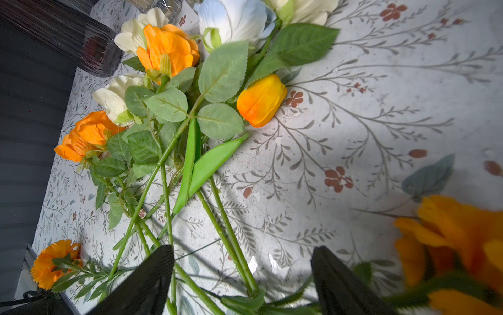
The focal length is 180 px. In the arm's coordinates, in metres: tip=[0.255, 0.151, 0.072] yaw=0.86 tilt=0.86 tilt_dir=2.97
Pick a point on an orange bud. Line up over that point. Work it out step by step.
Orange bud: at (261, 100)
Going straight down, the gripper lands at: (284, 235)
Offset right in the picture ≈ -0.003 m
Offset up in the picture ≈ 0.103 m
Picture right, in the arm's axes = (cos(yaw), sin(yaw)) = (cos(0.86), sin(0.86)) = (0.652, 0.758)
Picture up, in the arm's axes = (-sin(yaw), cos(yaw)) = (-0.758, 0.652)
Move = offset right · picture right + offset up · picture up = -0.003 · (0.652, 0.758) + 0.103 · (-0.758, 0.652) = (-0.080, 0.065) m
New position = tip + move = (0.255, 0.151) + (-0.080, 0.065) = (0.175, 0.216) m
Distance to move = √((-0.080)² + 0.065²) = 0.103 m
Already lined up (within 0.02 m)? 0.103 ≥ 0.02, so no
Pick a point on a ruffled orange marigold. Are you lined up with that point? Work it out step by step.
Ruffled orange marigold: at (60, 248)
Going straight down, the gripper lands at: (284, 235)
Offset right in the picture ≈ -0.395 m
Offset up in the picture ≈ -0.052 m
Picture right, in the arm's axes = (cos(yaw), sin(yaw)) = (cos(0.86), sin(0.86)) = (0.652, 0.758)
Picture up, in the arm's axes = (-sin(yaw), cos(yaw)) = (-0.758, 0.652)
Move = offset right · picture right + offset up · picture up = -0.395 · (0.652, 0.758) + (-0.052) · (-0.758, 0.652) = (-0.218, -0.333) m
New position = tip + move = (0.255, 0.151) + (-0.218, -0.333) = (0.037, -0.182) m
Distance to move = √((-0.218)² + (-0.333)²) = 0.398 m
Lined up (within 0.02 m)? 0.398 ≥ 0.02, so no
